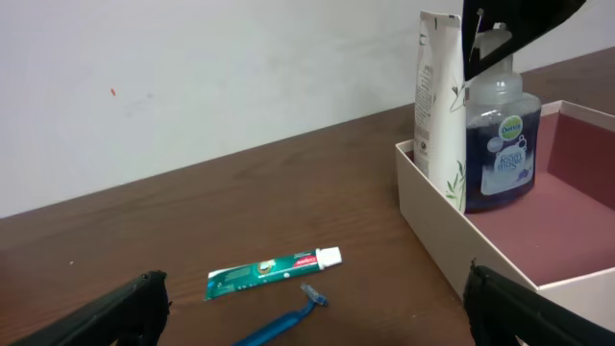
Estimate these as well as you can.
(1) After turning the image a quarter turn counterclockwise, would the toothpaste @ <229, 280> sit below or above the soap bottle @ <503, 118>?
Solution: below
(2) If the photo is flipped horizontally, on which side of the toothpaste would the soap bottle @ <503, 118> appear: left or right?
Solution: left
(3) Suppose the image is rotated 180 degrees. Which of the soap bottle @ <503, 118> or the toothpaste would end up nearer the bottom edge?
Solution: the soap bottle
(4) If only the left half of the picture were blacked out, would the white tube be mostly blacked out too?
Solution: no
